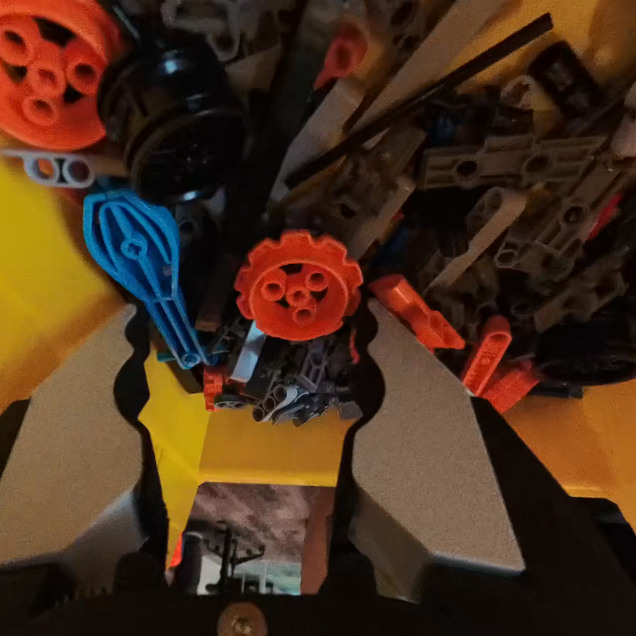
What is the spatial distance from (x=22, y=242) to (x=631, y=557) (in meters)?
0.47

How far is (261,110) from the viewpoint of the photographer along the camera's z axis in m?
0.10

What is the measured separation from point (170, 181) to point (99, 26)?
32 millimetres

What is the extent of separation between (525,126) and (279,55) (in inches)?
2.41

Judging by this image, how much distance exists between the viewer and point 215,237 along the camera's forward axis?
0.13 metres

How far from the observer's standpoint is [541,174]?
0.388 ft

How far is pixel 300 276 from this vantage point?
13.0 centimetres

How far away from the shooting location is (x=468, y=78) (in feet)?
0.33

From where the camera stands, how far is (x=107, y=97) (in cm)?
8.6

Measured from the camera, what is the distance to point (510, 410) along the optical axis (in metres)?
0.22

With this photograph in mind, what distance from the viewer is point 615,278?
0.14 m

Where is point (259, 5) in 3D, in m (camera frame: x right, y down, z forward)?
(-0.013, -0.062, 0.085)

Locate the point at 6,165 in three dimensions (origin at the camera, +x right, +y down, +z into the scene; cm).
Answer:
(-7.9, -3.8, 9.6)

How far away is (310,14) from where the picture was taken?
0.08 meters

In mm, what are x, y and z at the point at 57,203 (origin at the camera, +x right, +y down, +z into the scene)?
(-77, -34, 113)

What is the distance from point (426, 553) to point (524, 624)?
1.3cm

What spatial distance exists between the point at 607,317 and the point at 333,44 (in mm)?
121

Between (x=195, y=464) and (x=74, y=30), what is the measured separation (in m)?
0.19
